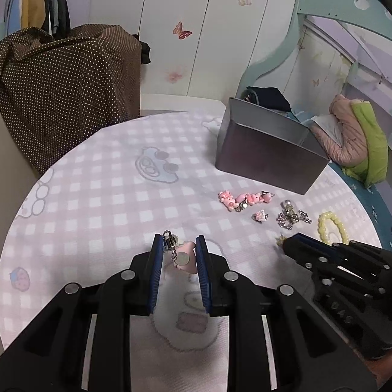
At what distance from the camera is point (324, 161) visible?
19.3cm

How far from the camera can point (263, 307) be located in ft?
0.22

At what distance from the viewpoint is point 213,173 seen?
0.23 metres

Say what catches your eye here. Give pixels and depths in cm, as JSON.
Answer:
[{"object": "round silver disc", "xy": [183, 259], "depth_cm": 12.0}, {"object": "pink-and-white checked cloth", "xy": [107, 193], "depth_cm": 17.4}]

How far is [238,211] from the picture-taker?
0.20 metres

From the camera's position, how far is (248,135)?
191 mm

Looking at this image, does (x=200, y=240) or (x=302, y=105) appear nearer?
(x=200, y=240)

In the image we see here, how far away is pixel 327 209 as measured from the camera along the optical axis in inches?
9.19

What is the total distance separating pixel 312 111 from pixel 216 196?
184.6cm

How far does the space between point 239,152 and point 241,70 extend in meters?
1.29

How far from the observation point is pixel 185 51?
0.96 meters

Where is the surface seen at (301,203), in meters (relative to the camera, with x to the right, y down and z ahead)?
(0.148, 0.011, 0.228)

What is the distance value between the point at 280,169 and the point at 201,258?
0.559 feet

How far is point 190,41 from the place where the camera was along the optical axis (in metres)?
0.91

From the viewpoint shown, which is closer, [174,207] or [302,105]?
[174,207]

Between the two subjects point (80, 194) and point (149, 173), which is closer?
point (80, 194)

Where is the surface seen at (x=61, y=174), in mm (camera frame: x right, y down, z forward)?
(-158, -25, 174)

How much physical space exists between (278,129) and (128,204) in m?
0.25
